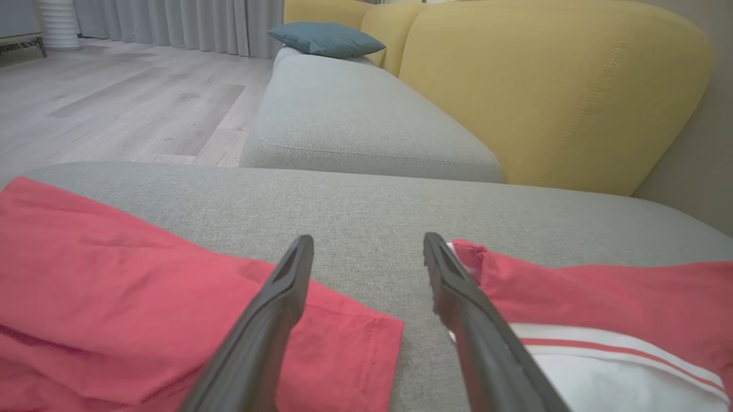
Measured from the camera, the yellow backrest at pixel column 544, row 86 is 57 cm away.
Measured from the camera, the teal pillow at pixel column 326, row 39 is 138 cm away.
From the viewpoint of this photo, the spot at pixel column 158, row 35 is 279 cm away.
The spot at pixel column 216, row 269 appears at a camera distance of 14 cm.
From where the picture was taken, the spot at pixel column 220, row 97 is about 171 cm away.
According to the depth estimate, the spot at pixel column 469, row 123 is 82 cm from the camera.
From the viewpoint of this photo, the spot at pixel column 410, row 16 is 136 cm away.
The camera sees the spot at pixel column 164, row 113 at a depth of 137 cm.
